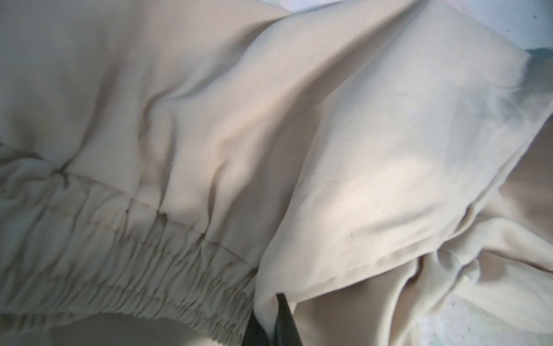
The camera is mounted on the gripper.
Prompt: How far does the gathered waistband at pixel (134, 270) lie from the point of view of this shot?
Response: 4 inches

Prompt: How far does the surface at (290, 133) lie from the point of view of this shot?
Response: 5 inches

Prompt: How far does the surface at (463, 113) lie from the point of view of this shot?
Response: 5 inches

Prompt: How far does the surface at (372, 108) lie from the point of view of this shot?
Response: 5 inches

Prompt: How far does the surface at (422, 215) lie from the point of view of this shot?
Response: 5 inches

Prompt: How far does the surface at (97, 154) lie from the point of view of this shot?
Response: 4 inches

